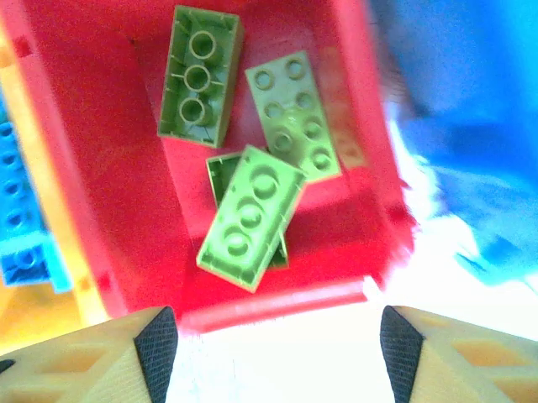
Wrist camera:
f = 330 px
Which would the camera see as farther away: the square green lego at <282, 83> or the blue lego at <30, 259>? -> The blue lego.
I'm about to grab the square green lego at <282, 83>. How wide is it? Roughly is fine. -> 31 millimeters.
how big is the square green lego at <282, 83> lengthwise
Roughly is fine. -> 62 millimeters.
